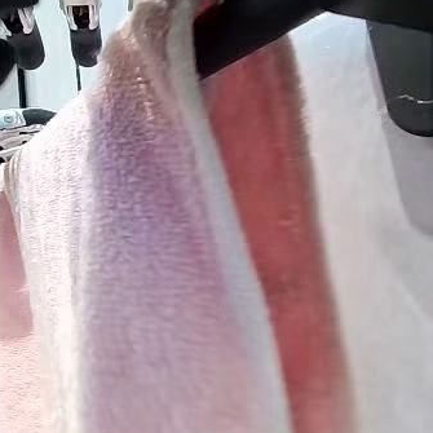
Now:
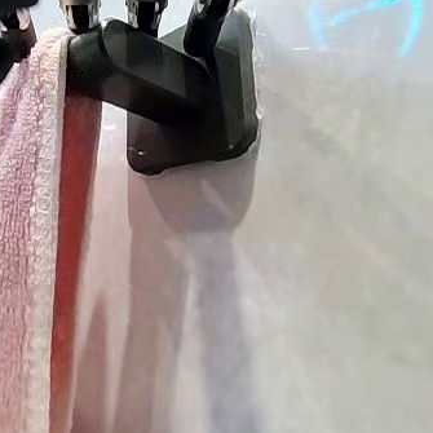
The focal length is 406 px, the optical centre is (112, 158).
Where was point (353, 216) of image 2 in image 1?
out of view
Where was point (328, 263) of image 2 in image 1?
out of view
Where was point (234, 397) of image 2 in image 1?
out of view
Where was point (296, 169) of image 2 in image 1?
out of view
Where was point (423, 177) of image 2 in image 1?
out of view
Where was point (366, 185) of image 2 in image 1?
out of view
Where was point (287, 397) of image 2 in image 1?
out of view
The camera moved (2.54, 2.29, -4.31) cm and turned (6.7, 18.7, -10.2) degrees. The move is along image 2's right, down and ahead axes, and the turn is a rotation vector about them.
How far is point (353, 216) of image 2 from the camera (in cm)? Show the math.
Same point in image 1: out of view, so can't triangulate
Depth by eye ≈ 12.4 cm
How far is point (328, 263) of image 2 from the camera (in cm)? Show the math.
Same point in image 1: out of view, so can't triangulate
Depth by eye ≈ 12.6 cm
